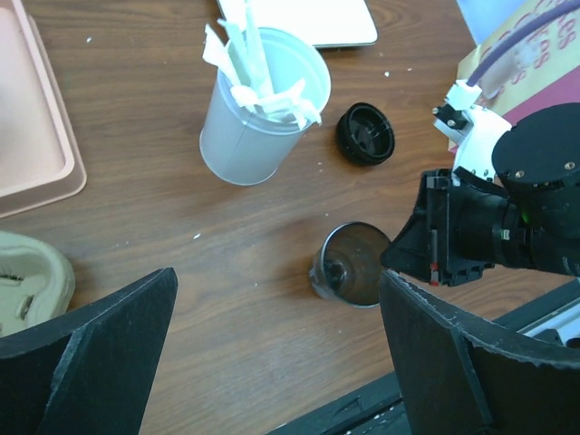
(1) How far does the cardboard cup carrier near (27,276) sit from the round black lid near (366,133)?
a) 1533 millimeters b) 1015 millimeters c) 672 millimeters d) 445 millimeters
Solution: d)
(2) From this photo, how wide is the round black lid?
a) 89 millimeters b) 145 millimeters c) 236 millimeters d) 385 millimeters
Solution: a)
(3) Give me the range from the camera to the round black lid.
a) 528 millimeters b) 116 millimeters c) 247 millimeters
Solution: a)
